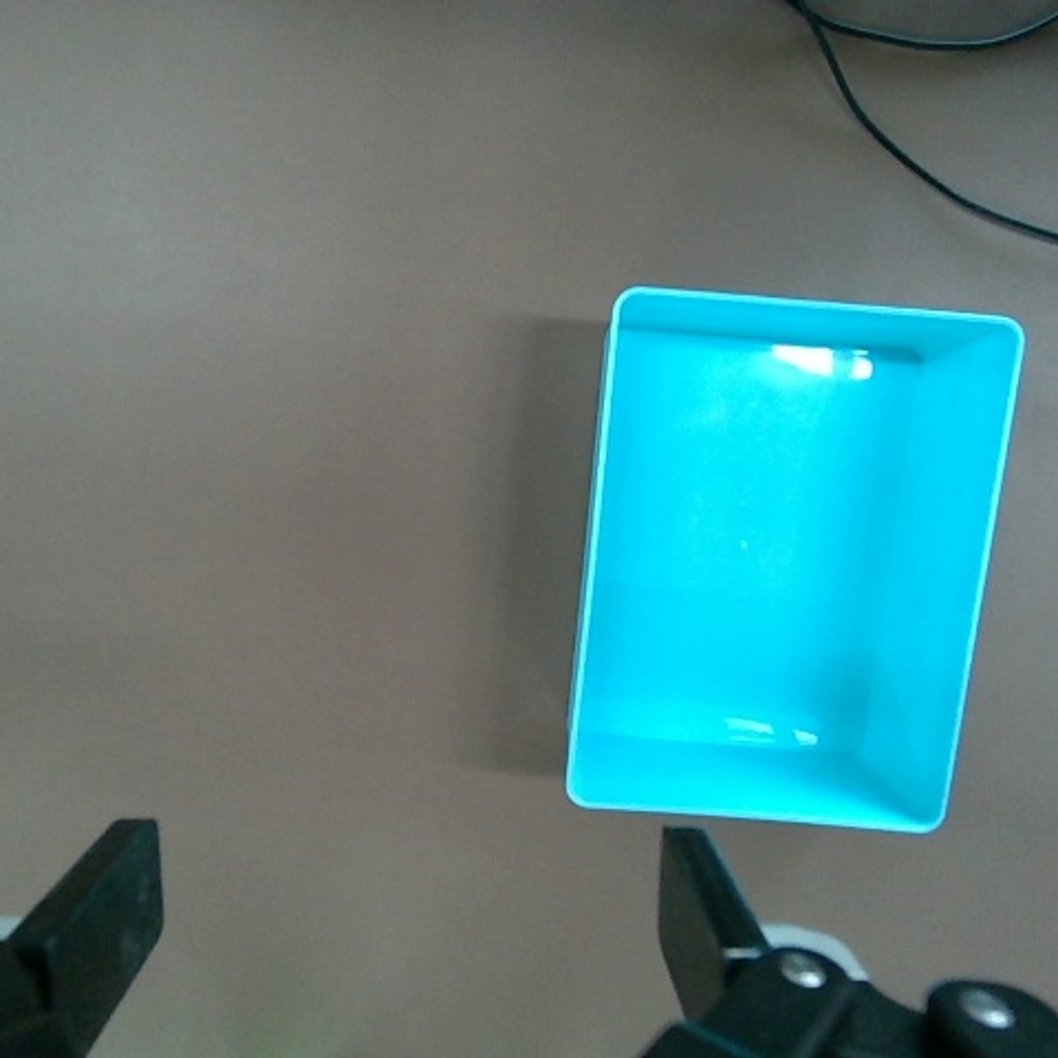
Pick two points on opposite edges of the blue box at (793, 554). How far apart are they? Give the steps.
True size ≈ 32.1 cm
Opposite edges: (768, 818), (818, 302)
Size in the image = √((818 - 768)² + (818 - 302)²) = 518 px
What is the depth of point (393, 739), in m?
0.641
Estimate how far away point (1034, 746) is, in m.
0.632
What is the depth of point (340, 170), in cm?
58.4
